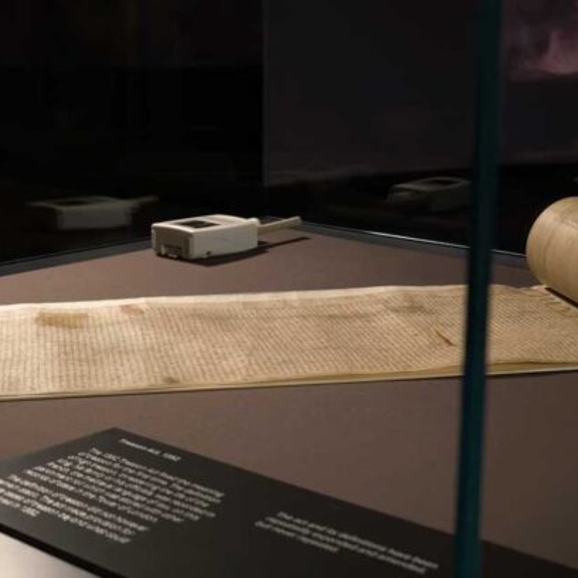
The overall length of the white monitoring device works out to 0.2 meters.
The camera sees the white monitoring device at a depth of 2.2 meters.
